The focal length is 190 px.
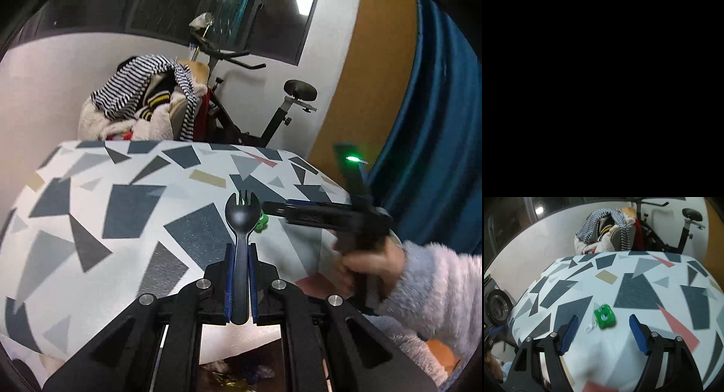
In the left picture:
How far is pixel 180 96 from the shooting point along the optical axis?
2.209 feet

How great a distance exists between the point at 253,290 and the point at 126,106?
92.0 centimetres

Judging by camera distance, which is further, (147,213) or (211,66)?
(211,66)

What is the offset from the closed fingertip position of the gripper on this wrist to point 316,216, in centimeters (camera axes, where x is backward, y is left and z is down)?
(-6.0, -8.5, -1.7)

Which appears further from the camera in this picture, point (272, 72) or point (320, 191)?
point (272, 72)

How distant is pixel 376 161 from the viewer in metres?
0.634

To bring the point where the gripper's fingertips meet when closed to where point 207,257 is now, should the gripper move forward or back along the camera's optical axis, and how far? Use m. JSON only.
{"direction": "forward", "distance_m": 0.120}

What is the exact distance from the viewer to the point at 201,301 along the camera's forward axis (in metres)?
0.069

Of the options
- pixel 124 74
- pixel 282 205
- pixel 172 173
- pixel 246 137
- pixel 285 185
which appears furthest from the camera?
pixel 246 137

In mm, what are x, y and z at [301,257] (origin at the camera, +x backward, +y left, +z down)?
(-293, -107, 97)

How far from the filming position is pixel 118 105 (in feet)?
2.096

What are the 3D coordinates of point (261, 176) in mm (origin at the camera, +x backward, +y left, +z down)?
(-498, -61, -63)

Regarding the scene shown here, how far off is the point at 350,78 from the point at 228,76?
3.347 feet

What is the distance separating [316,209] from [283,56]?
1.443 meters

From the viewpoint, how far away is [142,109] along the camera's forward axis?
0.679 meters

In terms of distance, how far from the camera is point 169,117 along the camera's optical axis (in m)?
0.634

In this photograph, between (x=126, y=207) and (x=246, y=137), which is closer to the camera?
(x=126, y=207)

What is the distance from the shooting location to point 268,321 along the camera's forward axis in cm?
6.5

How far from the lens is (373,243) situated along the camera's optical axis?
18.3 cm

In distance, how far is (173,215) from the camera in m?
0.301

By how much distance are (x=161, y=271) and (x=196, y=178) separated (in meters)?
0.248

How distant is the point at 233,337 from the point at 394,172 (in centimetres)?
80.9

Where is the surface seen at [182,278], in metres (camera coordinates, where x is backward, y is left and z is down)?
(-0.215, 0.072, 0.099)

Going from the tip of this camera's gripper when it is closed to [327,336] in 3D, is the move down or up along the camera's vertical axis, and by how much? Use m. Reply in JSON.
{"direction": "down", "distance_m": 0.018}

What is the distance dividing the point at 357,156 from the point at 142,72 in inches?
35.71

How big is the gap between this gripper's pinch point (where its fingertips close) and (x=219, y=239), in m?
0.161

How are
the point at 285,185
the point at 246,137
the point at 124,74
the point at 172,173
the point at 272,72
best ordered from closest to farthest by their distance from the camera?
the point at 172,173 → the point at 285,185 → the point at 124,74 → the point at 246,137 → the point at 272,72
